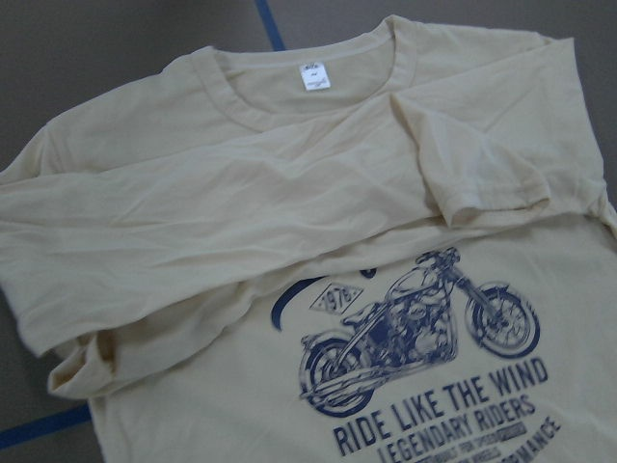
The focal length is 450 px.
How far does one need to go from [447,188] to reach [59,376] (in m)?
0.288

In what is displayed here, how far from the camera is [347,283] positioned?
312 millimetres

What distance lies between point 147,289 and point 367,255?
0.148m

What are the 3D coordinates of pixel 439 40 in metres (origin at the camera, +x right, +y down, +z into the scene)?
(0.113, -0.168, 0.389)

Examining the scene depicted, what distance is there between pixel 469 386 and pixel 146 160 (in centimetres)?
27.6

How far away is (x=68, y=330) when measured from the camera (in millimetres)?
265

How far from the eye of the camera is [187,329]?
0.287 metres

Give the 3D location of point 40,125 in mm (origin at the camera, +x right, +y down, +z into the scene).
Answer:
(-199, -80, 332)

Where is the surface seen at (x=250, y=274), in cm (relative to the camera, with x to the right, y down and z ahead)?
(-3.9, 2.7, 29.7)

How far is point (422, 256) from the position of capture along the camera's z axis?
325 millimetres

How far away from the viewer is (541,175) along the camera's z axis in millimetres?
354

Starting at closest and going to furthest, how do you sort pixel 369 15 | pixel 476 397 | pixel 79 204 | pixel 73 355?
pixel 73 355
pixel 476 397
pixel 79 204
pixel 369 15

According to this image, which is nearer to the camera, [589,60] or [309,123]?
[309,123]

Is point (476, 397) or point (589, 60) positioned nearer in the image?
point (476, 397)

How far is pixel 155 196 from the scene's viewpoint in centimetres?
32.2

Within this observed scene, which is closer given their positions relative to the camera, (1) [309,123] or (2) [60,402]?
(2) [60,402]

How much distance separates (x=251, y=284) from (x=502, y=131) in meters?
0.238

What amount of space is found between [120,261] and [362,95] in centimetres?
22.4

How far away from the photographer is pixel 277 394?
0.278 metres

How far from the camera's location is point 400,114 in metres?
0.360

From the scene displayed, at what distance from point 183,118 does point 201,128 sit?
1.6 cm

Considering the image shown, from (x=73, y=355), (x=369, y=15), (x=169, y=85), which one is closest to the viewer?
(x=73, y=355)

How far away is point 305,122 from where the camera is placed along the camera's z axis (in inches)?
13.85
